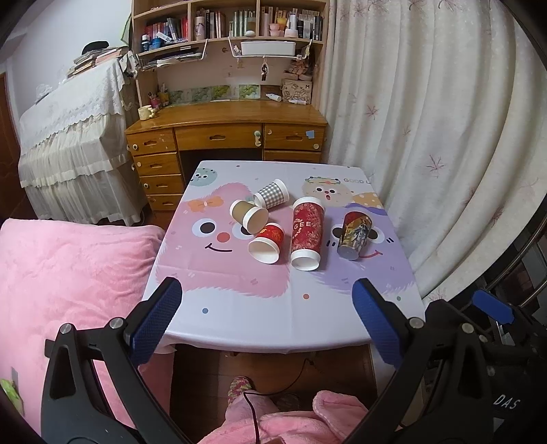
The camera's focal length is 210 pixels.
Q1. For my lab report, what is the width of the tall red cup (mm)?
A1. About 78 millimetres.

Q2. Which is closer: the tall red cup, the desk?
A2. The desk.

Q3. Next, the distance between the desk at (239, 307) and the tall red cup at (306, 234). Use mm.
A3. About 237 millimetres.

